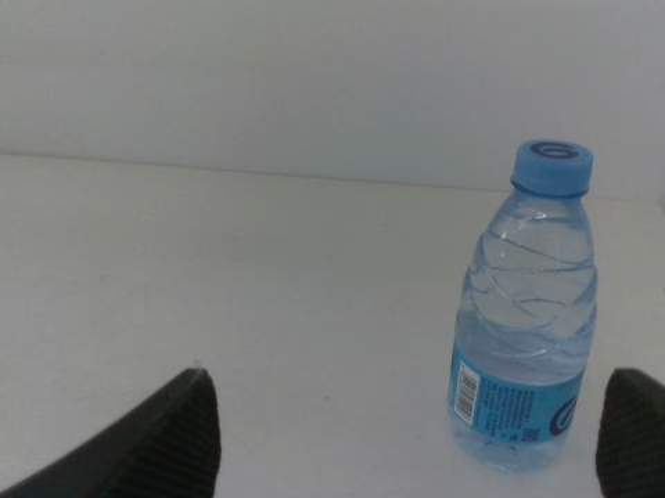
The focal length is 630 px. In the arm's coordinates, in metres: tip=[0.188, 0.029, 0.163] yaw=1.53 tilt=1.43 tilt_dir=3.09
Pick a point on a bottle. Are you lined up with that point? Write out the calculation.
Bottle: pixel (525, 313)
Going straight down, the gripper lands: below the picture
Error right in the picture ≈ 0.061 m
Error up in the picture ≈ 0.132 m
Picture right, in the arm's axes = (cos(yaw), sin(yaw)) = (cos(1.53), sin(1.53)) = (0.041, 0.999)
Picture up, in the arm's axes = (-sin(yaw), cos(yaw)) = (-0.999, 0.041)
Move = error right · picture right + error up · picture up = 0.061 · (0.041, 0.999) + 0.132 · (-0.999, 0.041) = (-0.129, 0.066) m
Goal = tip + move = (0.188, 0.029) + (-0.129, 0.066) = (0.059, 0.095) m
Distance to move = √((-0.129)² + 0.066²) = 0.145 m
Lined up (within 0.02 m)? 0.145 ≥ 0.02, so no
